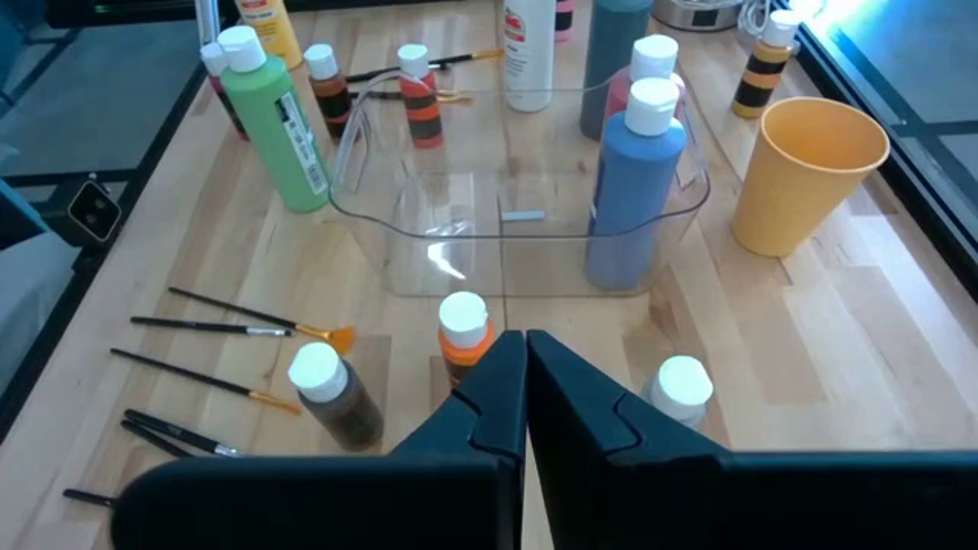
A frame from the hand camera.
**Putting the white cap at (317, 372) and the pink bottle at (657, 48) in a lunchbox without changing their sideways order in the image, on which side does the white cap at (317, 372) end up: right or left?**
left

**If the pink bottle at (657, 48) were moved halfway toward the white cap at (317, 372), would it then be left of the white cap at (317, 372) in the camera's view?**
no

